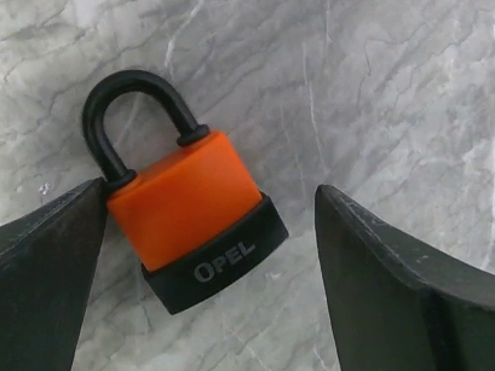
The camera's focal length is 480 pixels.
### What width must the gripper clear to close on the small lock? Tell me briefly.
4.1 cm wide.

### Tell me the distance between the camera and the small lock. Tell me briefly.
Around 14.1 cm.

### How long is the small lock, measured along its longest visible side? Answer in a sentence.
That's around 7.4 cm.

